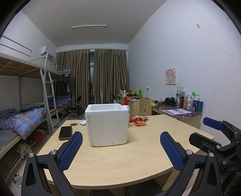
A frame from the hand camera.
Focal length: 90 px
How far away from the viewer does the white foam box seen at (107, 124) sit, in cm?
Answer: Approximately 35 centimeters.
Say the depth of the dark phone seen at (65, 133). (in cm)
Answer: Somewhere near 43 centimeters.
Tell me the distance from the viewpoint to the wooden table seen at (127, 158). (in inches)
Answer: Around 12 inches.
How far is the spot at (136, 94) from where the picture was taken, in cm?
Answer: Maybe 309 centimeters.
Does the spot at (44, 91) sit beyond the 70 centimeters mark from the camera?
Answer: Yes.
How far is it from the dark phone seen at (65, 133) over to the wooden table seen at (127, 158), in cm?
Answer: Approximately 36 centimeters.
